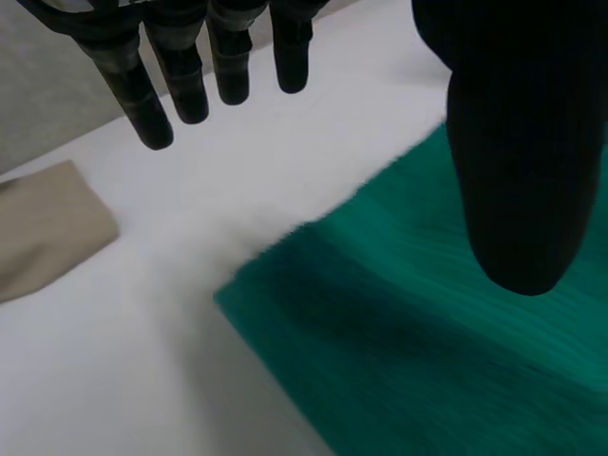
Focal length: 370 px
What is the distance between the camera and pixel (127, 162)?
Answer:
438 mm
Give me the depth of pixel (44, 39).
Answer:
555 mm
What's the camera's distance to pixel (166, 275)?
Answer:
252 mm
what is distance of pixel (218, 416) to the camera
Answer:
169 mm
what is distance of pixel (73, 354) to the camera
Answer:
218 mm
